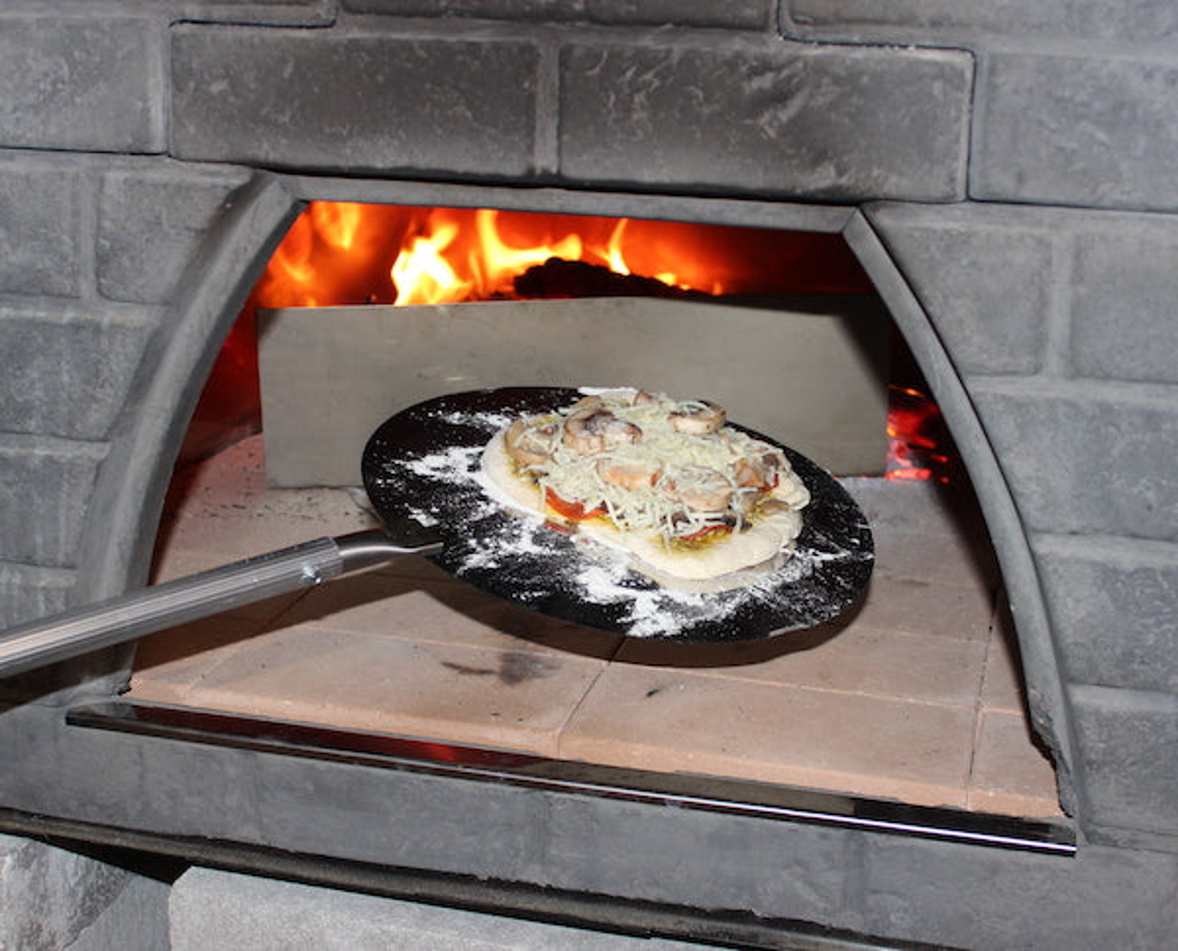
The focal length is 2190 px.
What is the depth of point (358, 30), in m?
1.168
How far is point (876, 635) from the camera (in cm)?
138.9
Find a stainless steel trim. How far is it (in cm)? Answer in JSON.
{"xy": [578, 779], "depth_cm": 122.7}
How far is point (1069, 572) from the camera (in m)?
1.158
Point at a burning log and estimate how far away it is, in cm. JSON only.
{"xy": [591, 283], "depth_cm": 160.8}
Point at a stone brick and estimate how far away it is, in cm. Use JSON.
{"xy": [768, 118], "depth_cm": 113.9}
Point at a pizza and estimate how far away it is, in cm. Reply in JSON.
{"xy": [656, 484], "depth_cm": 134.0}
